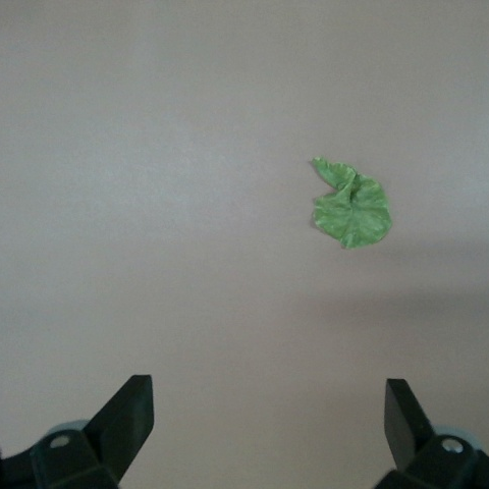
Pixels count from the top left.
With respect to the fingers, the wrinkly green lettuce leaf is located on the right.
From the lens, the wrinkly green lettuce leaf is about 23 inches away.
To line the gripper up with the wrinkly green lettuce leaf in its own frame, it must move 3 inches up.
